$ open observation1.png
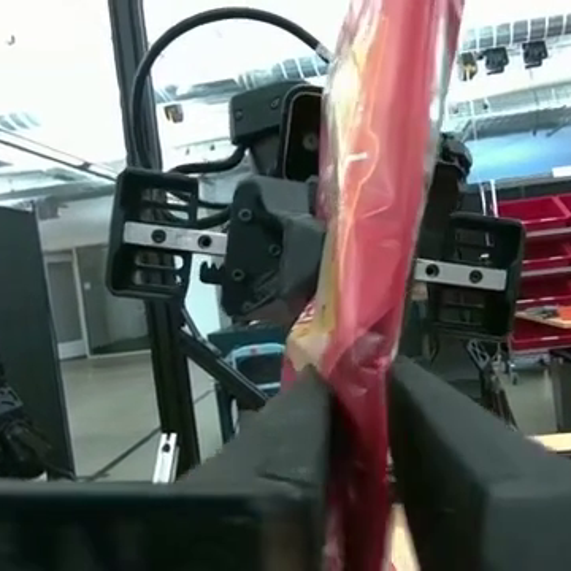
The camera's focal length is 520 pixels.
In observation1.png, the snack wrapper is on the right.
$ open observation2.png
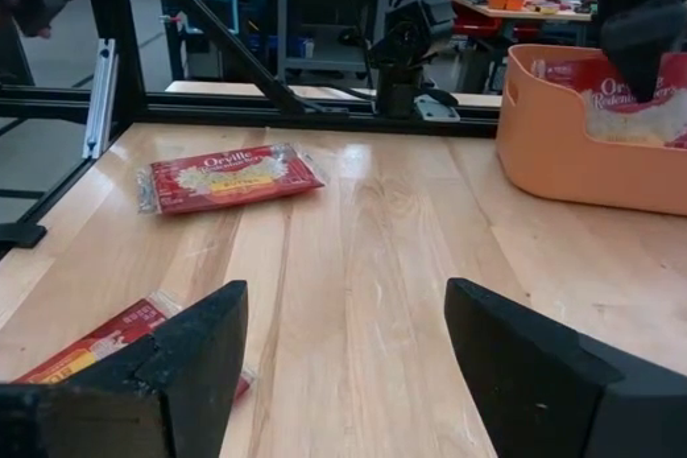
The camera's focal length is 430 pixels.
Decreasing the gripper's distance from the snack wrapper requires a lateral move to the left.
